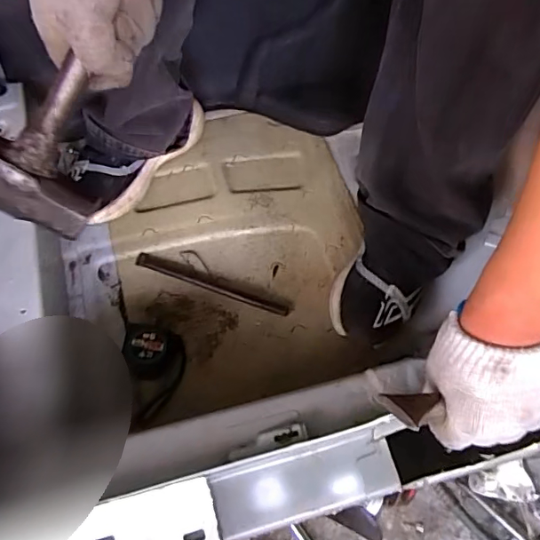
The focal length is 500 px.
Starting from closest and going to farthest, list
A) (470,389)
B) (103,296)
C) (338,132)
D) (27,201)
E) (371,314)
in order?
(470,389) < (27,201) < (371,314) < (103,296) < (338,132)

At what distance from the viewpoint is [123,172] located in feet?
2.316

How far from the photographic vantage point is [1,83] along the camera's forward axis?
2.428ft

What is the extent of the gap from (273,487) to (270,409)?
2.86 inches

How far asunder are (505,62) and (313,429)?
385 millimetres

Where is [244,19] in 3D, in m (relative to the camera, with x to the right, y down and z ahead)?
(-0.038, -0.378, 0.755)

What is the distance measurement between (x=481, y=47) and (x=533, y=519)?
824 mm

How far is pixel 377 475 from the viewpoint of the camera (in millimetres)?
495

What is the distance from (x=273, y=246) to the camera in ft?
2.360

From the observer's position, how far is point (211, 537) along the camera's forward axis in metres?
0.454

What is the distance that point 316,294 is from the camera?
688 millimetres

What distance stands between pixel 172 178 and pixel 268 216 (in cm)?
16.4

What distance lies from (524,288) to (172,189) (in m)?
0.557

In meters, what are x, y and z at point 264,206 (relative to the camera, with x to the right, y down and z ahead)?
(-0.009, -0.095, 0.746)

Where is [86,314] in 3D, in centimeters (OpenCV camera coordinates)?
(-24.4, 6.0, 66.5)

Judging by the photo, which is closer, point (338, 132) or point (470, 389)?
point (470, 389)

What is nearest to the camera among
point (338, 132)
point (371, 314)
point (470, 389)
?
point (470, 389)

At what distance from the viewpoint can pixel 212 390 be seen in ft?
2.078

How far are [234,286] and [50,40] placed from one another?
38.7 cm

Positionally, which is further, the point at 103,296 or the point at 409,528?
the point at 409,528

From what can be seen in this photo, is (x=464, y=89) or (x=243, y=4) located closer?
(x=464, y=89)

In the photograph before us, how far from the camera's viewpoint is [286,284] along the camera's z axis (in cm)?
69.6

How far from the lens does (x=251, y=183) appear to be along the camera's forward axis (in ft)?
2.520
